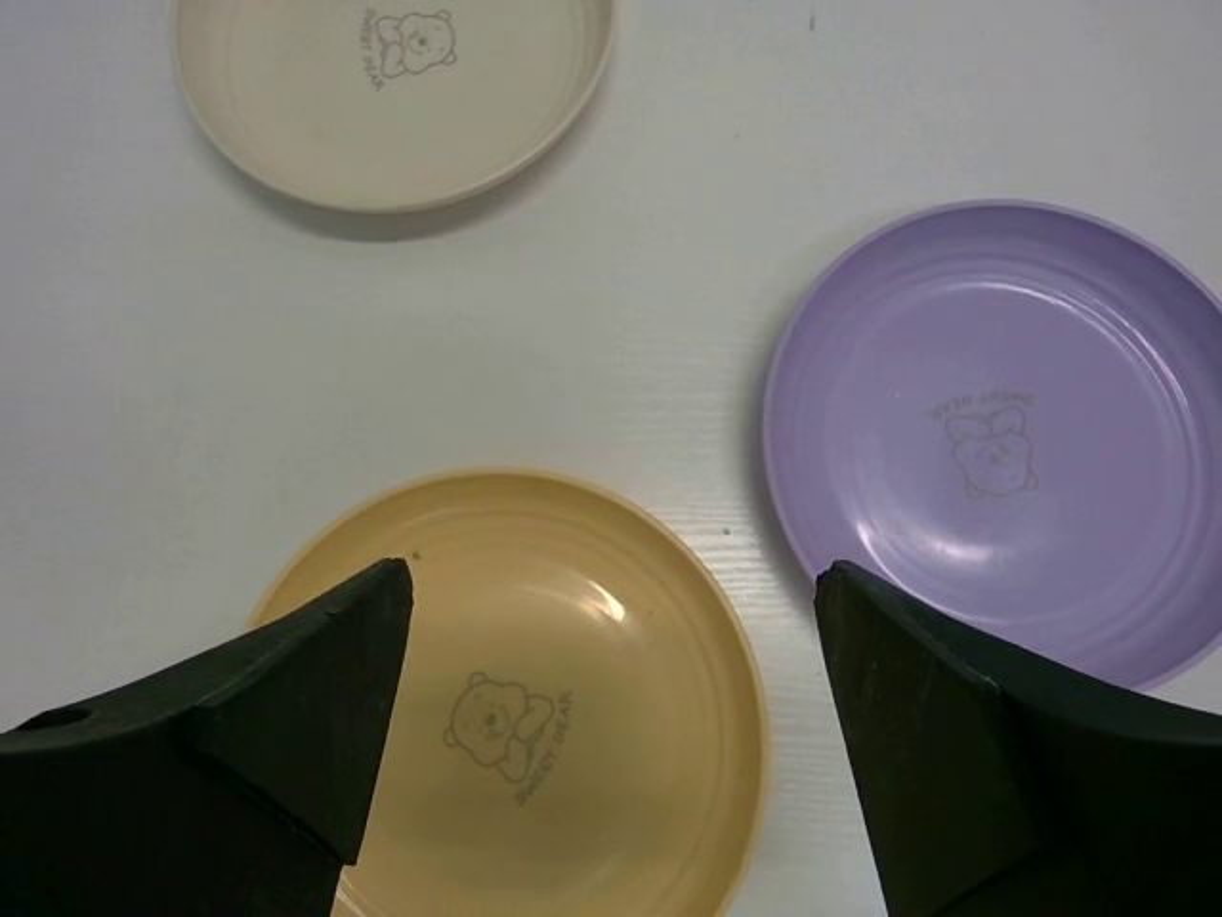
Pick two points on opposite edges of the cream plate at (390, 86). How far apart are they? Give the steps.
Real size ≈ 17.4 cm
Opposite edges: (188, 106), (585, 106)
Apparent size = 585 - 188 = 397 px
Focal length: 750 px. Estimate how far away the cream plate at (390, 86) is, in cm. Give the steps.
Distance from the camera = focal length · real size / apparent size = 750 · 17.4 / 397 = 32.9 cm
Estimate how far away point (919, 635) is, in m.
0.101
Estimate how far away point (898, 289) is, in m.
0.311
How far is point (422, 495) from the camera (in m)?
0.290
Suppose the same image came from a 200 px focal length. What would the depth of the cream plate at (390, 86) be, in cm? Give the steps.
Distance from the camera = focal length · real size / apparent size = 200 · 17.4 / 397 = 8.8 cm
